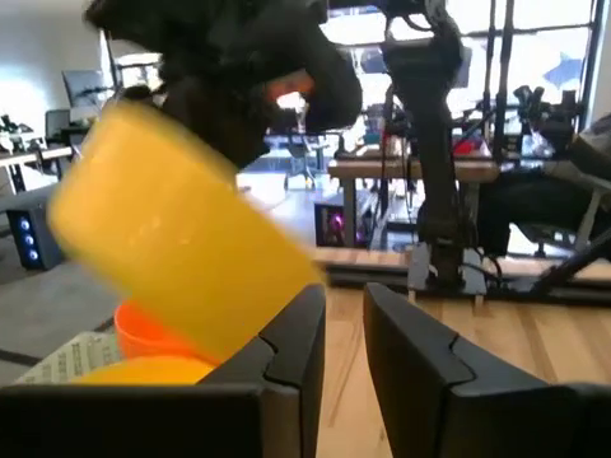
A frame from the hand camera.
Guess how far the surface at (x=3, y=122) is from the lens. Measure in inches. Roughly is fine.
136
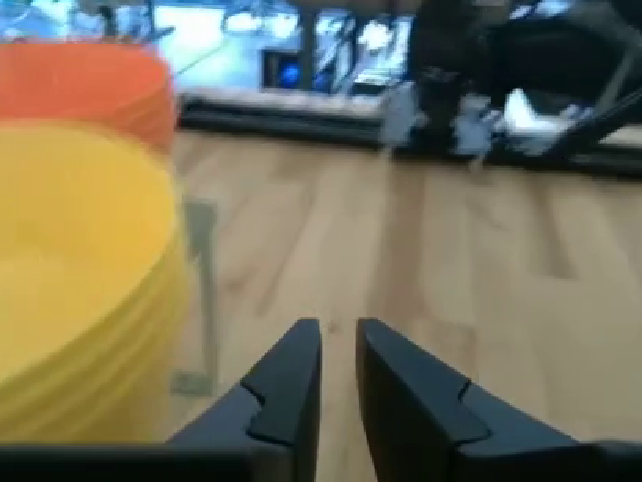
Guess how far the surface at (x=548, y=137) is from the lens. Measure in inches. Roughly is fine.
25
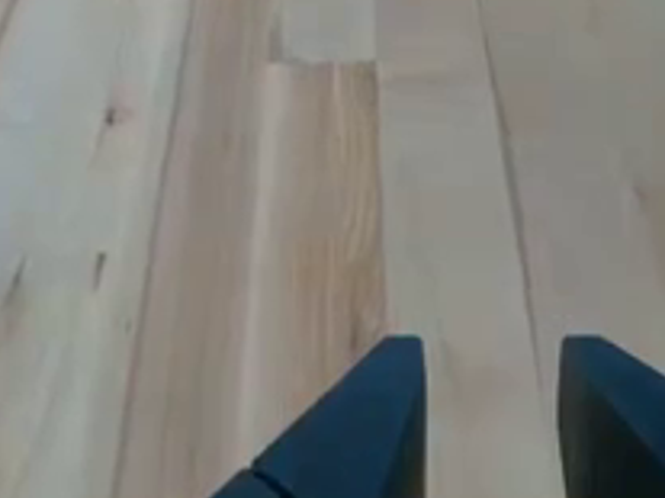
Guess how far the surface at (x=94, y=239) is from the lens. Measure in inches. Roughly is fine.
14
